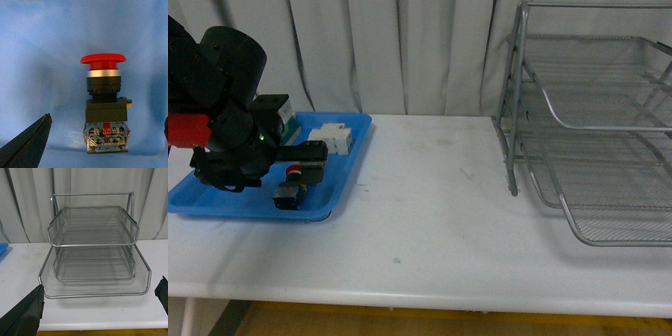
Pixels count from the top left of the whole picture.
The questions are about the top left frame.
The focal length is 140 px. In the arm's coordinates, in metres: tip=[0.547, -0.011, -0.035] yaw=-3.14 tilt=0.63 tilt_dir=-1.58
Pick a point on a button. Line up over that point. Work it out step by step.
Button: pixel (104, 105)
Spot straight below the gripper: (104, 114)
Offset right in the picture ≈ 0.000 m
Offset up in the picture ≈ 0.007 m
Picture right, in the arm's axes = (cos(yaw), sin(yaw)) = (cos(-3.14), sin(-3.14)) = (-1.000, -0.002)
Picture up, in the arm's axes = (-sin(yaw), cos(yaw)) = (0.002, -1.000)
Move = offset right · picture right + offset up · picture up = 0.000 · (-1.000, -0.002) + 0.007 · (0.002, -1.000) = (0.000, -0.007) m
Target = tip + move = (0.547, -0.011) + (0.000, -0.007) = (0.547, -0.018) m
Length of the move = √(0.000² + (-0.007)²) = 0.007 m
Lined up to begin with (within 0.02 m)? 0.007 < 0.02, so yes
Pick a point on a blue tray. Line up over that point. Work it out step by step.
Blue tray: pixel (33, 52)
Spot straight below the gripper: (104, 114)
Offset right in the picture ≈ -0.070 m
Offset up in the picture ≈ 0.057 m
Picture right, in the arm's axes = (cos(yaw), sin(yaw)) = (cos(-3.14), sin(-3.14)) = (-1.000, -0.002)
Picture up, in the arm's axes = (-sin(yaw), cos(yaw)) = (0.002, -1.000)
Move = offset right · picture right + offset up · picture up = -0.070 · (-1.000, -0.002) + 0.057 · (0.002, -1.000) = (0.070, -0.057) m
Target = tip + move = (0.547, -0.011) + (0.070, -0.057) = (0.617, -0.068) m
Length of the move = √(0.070² + (-0.057)²) = 0.090 m
Lined up to begin with (within 0.02 m)? 0.090 ≥ 0.02, so no
